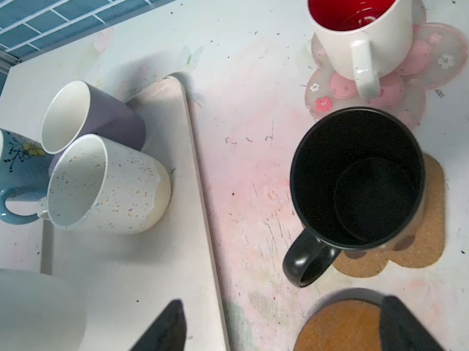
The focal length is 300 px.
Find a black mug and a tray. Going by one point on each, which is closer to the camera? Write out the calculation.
Black mug: at (359, 172), depth ≈ 27.3 cm
Tray: at (129, 272), depth ≈ 36.5 cm
Comparison: 27.3 < 36.5
Closer: black mug
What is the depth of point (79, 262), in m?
0.409
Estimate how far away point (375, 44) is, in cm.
24.8
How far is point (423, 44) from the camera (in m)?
0.294
